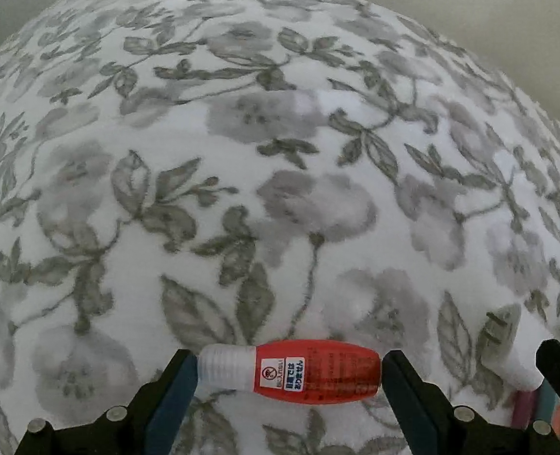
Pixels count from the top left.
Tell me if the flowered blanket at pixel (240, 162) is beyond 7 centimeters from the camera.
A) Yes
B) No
A
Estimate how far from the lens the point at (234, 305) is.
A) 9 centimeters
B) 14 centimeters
B
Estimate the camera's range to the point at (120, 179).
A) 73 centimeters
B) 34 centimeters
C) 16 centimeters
C
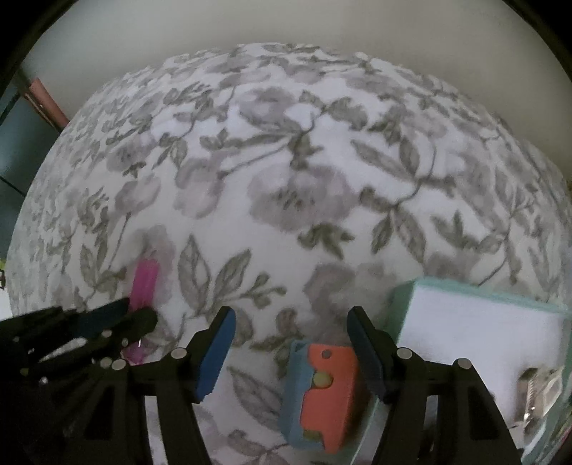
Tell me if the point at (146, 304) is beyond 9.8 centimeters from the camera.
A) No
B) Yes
B
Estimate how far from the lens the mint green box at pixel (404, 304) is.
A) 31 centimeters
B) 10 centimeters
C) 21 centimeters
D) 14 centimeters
B
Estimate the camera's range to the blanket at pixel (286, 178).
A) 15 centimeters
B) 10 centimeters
A
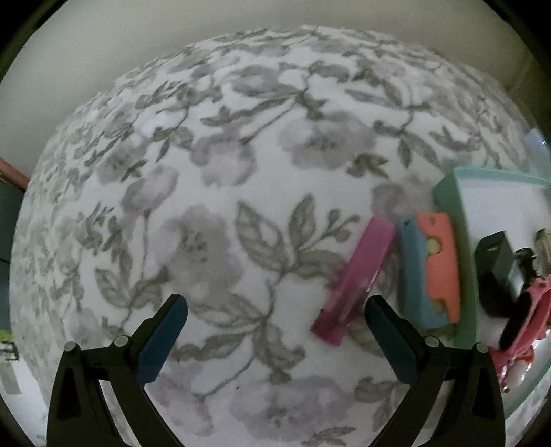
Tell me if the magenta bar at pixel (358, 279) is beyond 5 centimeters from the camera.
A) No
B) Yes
B
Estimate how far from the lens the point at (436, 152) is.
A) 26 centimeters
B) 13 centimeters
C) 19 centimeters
B
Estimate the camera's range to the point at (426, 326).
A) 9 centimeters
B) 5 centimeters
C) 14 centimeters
A
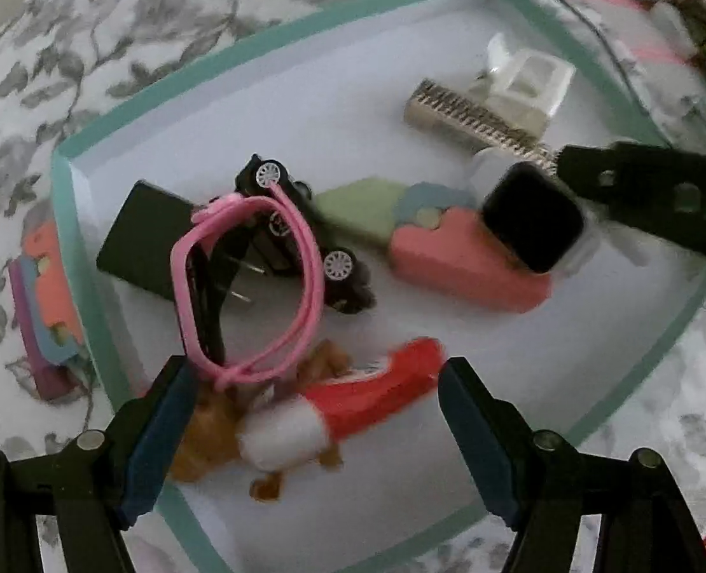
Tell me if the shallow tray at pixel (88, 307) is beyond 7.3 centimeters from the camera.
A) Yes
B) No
A
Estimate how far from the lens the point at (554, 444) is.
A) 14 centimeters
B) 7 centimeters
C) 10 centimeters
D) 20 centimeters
B
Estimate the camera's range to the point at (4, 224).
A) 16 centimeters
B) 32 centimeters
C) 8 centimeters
A
